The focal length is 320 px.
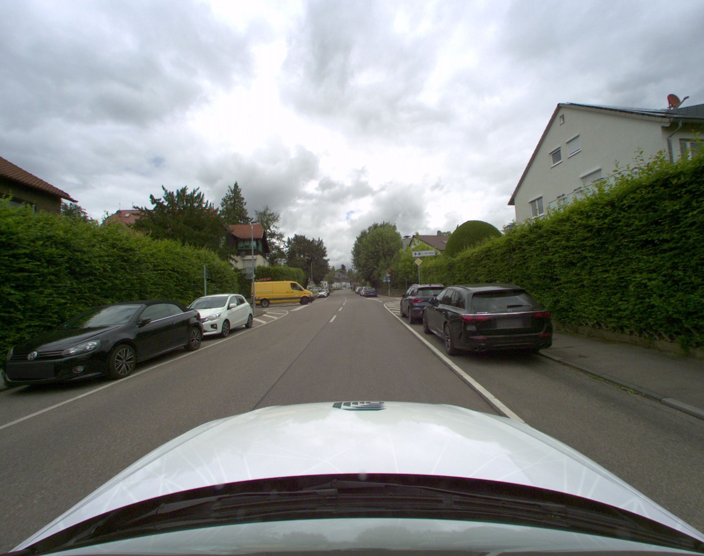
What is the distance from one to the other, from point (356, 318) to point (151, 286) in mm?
8494

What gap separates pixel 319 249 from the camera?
204 ft

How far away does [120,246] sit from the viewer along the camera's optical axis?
11156mm

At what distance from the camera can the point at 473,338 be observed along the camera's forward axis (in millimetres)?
5856

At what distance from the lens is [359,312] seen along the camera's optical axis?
57.1ft

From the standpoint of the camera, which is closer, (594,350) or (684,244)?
(684,244)

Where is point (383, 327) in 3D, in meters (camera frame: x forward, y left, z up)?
(11.21, -1.11, -1.76)

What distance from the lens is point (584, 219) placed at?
6977 millimetres

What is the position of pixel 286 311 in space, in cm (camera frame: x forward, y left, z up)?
(2080, 431, -220)

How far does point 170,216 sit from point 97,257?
27482 mm

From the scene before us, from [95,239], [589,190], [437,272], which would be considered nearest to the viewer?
[589,190]

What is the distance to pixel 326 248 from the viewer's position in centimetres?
6490

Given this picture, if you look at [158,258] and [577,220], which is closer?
[577,220]

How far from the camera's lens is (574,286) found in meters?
7.75

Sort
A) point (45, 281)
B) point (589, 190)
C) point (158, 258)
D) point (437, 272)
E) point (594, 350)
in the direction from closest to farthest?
point (594, 350), point (589, 190), point (45, 281), point (158, 258), point (437, 272)

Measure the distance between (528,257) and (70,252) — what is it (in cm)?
1368

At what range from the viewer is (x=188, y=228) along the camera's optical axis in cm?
3137

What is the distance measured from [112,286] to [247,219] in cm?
5390

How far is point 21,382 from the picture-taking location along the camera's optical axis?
16.6 feet

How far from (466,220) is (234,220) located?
47.5 metres

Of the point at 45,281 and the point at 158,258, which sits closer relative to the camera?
the point at 45,281

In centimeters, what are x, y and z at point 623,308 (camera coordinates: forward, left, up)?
(631, -546, -60)

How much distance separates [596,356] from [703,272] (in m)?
2.05
